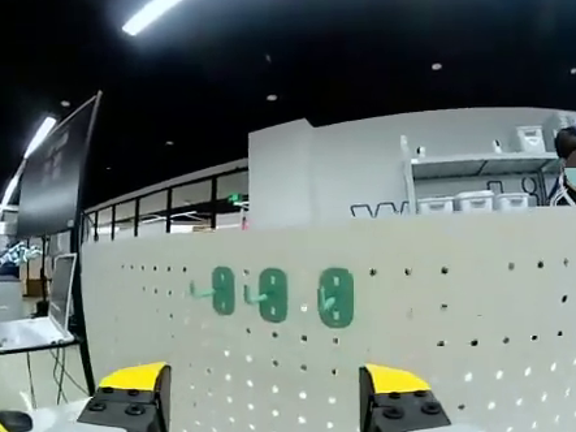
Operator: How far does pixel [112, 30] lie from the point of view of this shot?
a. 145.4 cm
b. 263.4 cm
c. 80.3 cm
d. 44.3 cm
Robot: a. 145.4 cm
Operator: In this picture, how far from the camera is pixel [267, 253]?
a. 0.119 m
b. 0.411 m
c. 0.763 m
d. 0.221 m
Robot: d. 0.221 m
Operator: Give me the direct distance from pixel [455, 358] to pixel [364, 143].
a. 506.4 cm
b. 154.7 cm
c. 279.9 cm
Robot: c. 279.9 cm
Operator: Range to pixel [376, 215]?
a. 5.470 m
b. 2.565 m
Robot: b. 2.565 m
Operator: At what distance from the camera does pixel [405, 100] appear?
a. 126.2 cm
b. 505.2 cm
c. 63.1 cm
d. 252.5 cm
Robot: d. 252.5 cm
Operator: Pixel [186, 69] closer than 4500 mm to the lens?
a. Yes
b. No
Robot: a. Yes
